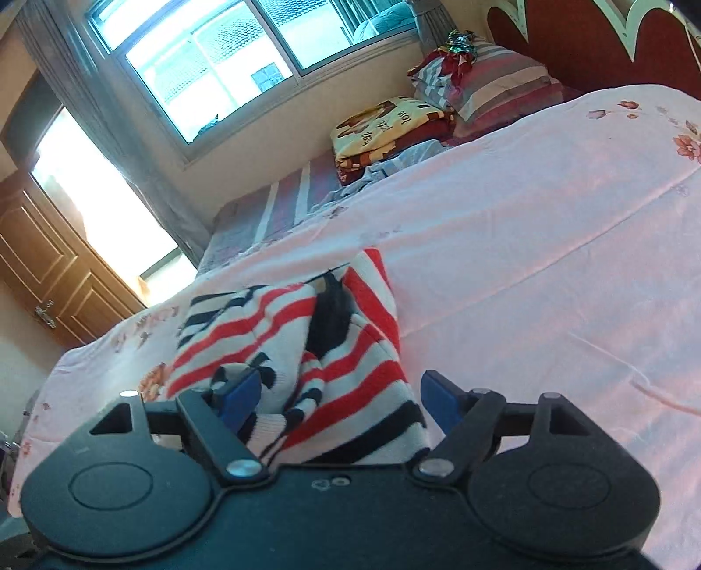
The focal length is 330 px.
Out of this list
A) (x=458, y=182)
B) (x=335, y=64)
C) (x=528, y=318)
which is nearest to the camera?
(x=528, y=318)

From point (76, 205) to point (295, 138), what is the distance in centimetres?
198.8

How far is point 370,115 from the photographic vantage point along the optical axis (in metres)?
1.421

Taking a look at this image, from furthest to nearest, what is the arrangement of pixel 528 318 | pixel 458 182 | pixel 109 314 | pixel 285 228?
pixel 109 314 → pixel 285 228 → pixel 458 182 → pixel 528 318

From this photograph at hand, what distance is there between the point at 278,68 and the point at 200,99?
20.56 inches

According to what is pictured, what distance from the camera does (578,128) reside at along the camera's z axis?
323 mm

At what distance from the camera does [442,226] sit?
339 millimetres

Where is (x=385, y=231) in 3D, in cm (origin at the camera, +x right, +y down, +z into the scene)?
(5.1, -7.9, 38.3)

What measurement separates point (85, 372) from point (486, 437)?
0.880 meters

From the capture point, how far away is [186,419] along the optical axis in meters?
0.076

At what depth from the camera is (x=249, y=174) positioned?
1803mm

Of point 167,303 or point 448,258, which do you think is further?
point 167,303

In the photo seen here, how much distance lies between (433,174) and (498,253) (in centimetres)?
19.6

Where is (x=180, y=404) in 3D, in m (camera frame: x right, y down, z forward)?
(-0.047, 0.031, 0.082)

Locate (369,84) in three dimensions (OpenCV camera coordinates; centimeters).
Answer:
(15.0, -116.8, 151.2)

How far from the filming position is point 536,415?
73mm

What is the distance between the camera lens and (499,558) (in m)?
0.033

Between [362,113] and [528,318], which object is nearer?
[528,318]

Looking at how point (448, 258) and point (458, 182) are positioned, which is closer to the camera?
point (448, 258)

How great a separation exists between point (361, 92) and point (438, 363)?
175.3 centimetres

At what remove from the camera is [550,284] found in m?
0.226

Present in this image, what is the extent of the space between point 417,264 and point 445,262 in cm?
3.0

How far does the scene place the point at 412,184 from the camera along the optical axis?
0.425 metres
